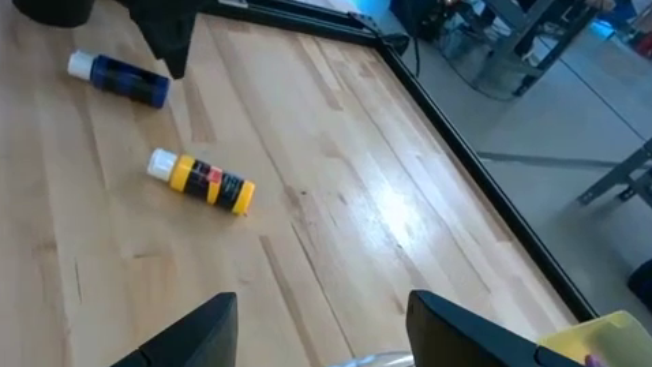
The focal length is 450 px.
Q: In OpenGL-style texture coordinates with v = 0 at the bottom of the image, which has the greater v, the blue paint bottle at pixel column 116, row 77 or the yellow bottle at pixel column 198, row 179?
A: The blue paint bottle.
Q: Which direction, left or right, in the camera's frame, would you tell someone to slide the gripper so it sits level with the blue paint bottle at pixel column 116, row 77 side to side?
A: Left.
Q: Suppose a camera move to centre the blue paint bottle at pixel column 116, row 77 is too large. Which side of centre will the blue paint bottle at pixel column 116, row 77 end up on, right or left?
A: Right.
